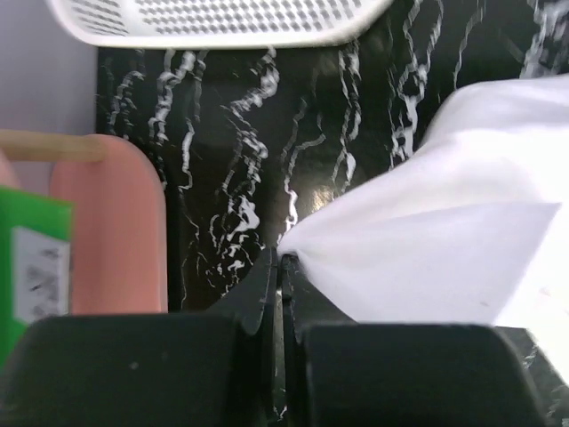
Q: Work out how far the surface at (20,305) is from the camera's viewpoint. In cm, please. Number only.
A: 24.7
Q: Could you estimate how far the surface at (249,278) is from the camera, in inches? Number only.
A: 4.3
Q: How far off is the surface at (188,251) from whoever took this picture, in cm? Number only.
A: 44.0
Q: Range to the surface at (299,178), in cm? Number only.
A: 38.0
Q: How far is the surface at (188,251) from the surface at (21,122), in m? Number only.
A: 0.251
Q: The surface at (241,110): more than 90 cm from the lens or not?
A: no
